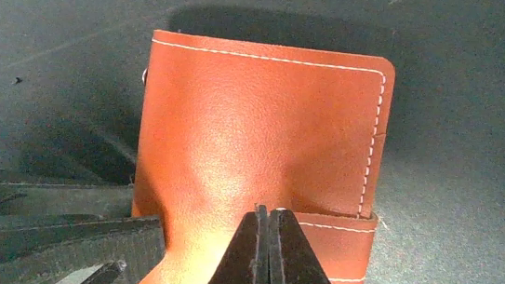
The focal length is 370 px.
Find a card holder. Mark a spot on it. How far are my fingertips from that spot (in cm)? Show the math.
Where the fingertips would meet: pixel (268, 230), depth ≈ 9.6 cm
Card holder: pixel (261, 131), depth ≈ 10.6 cm
Ahead = object depth - fingertip depth = 10.6 - 9.6 = 1.0 cm
Right of the fingertips ≈ -0.2 cm
Down from the fingertips ≈ -2.5 cm
Total distance = √(ahead² + right² + down²) = √(1.0² + (-0.2)² + (-2.5)²) = 2.7 cm
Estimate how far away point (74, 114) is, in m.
0.14
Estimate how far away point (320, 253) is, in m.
0.11
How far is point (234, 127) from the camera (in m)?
0.11
